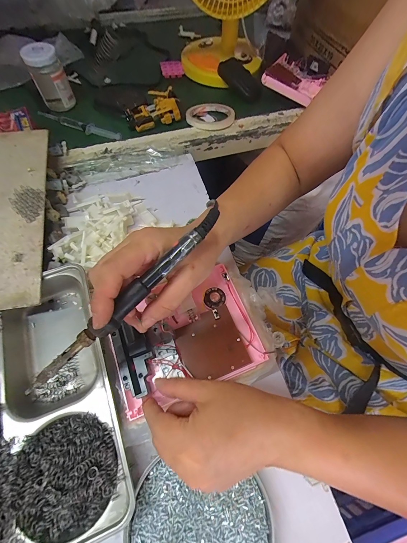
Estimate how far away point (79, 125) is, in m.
0.494
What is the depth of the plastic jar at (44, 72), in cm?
49.6
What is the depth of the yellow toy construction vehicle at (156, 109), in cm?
50.4
